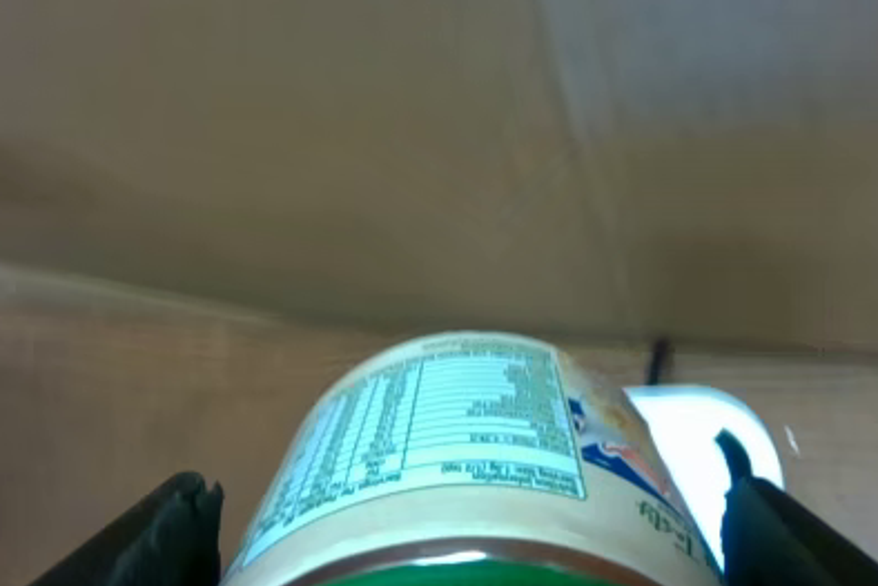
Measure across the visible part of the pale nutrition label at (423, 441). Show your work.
True size ≈ 3.5 cm
Endpoints: (282, 470), (566, 412)
Apparent size = √((566 − 282)² + (470 − 412)²) = 290 px
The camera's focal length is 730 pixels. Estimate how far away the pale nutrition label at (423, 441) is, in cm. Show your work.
Distance = focal length × true size ÷ apparent size = 730 × 3.5 ÷ 290 = 8.8 cm
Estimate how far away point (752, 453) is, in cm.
28.7
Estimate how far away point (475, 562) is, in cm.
6.4
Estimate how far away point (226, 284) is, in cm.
42.2
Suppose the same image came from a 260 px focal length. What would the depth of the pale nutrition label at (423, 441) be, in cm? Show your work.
Distance = focal length × true size ÷ apparent size = 260 × 3.5 ÷ 290 = 3.1 cm
